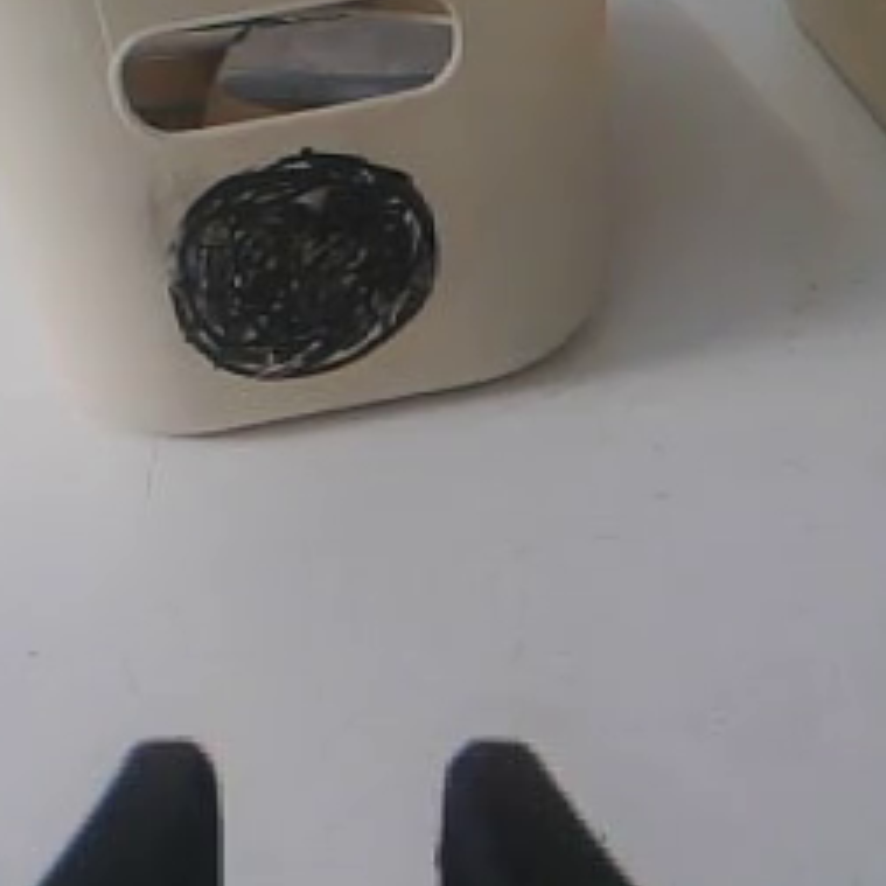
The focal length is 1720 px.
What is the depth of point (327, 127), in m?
0.410
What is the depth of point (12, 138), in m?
0.409
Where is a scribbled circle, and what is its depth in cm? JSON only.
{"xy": [306, 253], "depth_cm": 43.1}
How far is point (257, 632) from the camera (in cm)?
40.6
